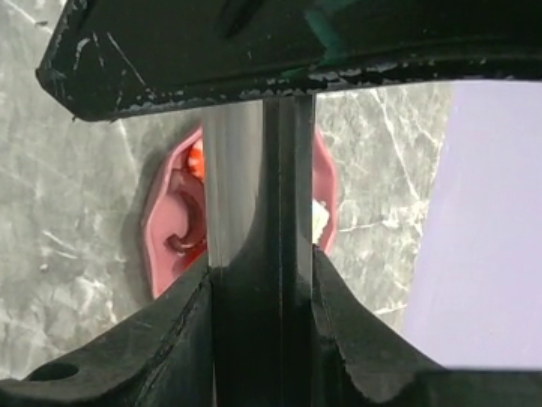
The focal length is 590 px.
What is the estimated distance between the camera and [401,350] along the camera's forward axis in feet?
0.274

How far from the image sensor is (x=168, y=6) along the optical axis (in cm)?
8.9

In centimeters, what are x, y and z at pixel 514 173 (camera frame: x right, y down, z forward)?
(26.5, -3.3, 63.5)

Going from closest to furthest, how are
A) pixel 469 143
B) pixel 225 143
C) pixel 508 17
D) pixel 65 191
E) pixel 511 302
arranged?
pixel 508 17 → pixel 225 143 → pixel 65 191 → pixel 511 302 → pixel 469 143

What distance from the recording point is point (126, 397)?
6.4cm

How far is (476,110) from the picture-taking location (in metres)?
0.671

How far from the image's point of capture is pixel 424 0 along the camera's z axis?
0.258 feet

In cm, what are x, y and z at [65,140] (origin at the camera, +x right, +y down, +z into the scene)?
(-12.5, -3.9, 36.1)

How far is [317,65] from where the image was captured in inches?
3.36

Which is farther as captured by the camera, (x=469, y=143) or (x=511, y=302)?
(x=469, y=143)

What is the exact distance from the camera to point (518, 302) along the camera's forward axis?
61.5 cm

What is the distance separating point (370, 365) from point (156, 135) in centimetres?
34.9

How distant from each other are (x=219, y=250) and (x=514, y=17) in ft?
0.216

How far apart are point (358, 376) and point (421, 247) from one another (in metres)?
0.645

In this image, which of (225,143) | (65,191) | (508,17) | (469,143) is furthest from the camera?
(469,143)

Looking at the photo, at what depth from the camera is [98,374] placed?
73 mm

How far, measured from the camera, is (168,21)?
0.296 ft

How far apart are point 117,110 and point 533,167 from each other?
60.7cm

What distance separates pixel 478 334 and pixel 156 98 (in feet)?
2.022

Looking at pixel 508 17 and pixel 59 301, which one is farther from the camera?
pixel 59 301

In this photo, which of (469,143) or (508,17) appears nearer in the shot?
(508,17)

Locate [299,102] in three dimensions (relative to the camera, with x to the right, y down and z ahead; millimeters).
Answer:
(5, -18, 103)

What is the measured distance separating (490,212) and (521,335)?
134mm
